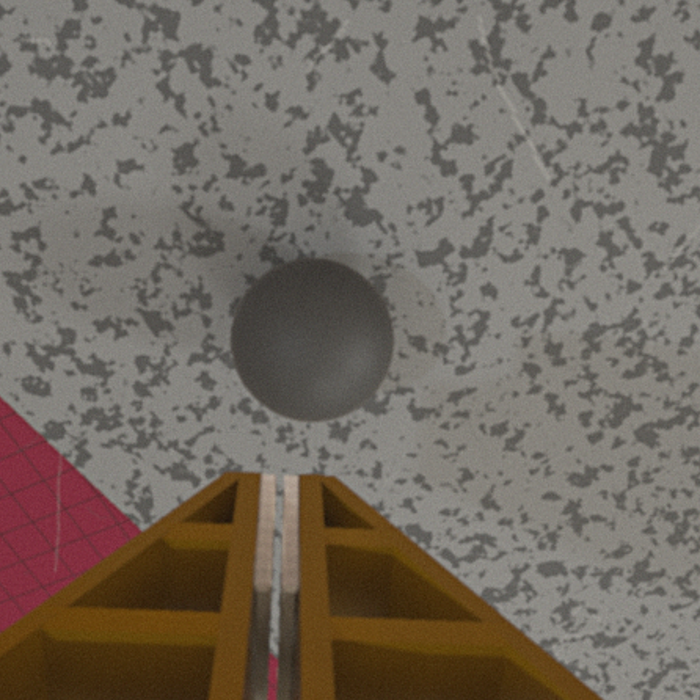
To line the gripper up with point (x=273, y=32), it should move 0.1 inches to the left and 1.9 inches up.
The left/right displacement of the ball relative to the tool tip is 0.2 inches to the right.
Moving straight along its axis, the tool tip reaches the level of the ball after 2.1 inches.
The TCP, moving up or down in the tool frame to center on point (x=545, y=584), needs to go 3.5 inches down.
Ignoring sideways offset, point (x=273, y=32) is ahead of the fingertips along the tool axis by 3.3 inches.
